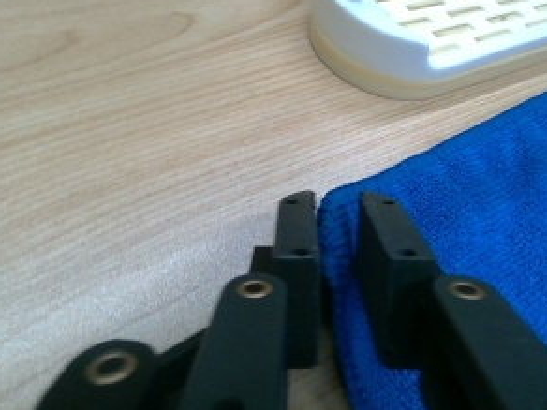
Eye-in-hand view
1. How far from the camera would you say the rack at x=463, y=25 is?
16.0 cm
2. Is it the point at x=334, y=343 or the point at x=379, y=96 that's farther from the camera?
The point at x=379, y=96
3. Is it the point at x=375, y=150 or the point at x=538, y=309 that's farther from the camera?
The point at x=375, y=150
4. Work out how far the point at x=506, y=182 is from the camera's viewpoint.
12.3 cm
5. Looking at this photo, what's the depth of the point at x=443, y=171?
12.1 cm
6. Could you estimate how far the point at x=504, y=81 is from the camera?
16.6 cm
